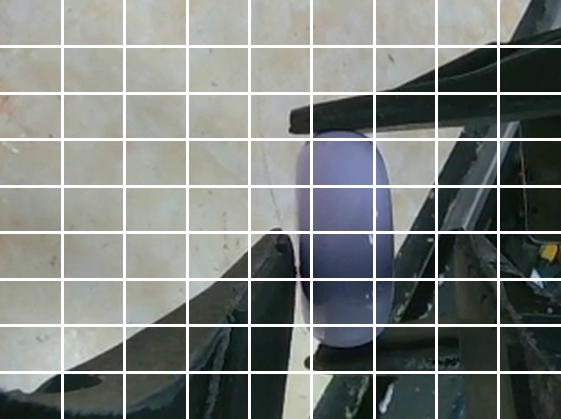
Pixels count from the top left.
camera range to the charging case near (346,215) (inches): 5.6
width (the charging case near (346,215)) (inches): 0.8
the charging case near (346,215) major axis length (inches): 1.8
